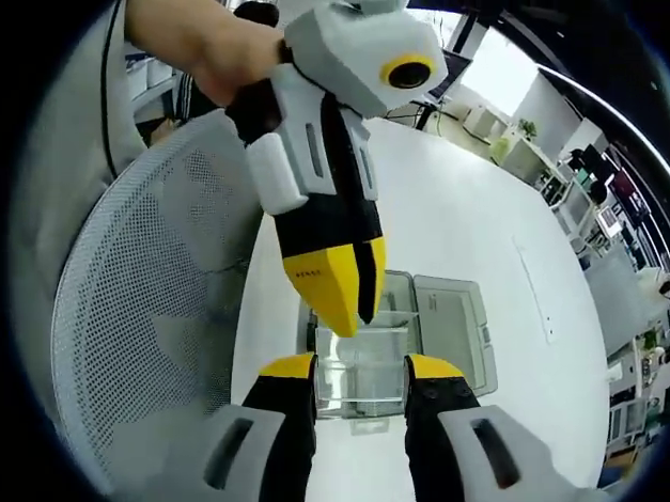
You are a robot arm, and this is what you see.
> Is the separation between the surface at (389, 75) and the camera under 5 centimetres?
no
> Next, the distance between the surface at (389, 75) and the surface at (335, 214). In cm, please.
7.4 centimetres
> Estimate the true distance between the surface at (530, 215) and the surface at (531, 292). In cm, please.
42.0 centimetres
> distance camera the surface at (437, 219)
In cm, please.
40.9 centimetres
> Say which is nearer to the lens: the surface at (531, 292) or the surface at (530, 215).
the surface at (531, 292)
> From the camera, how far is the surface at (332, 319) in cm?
10.4 centimetres
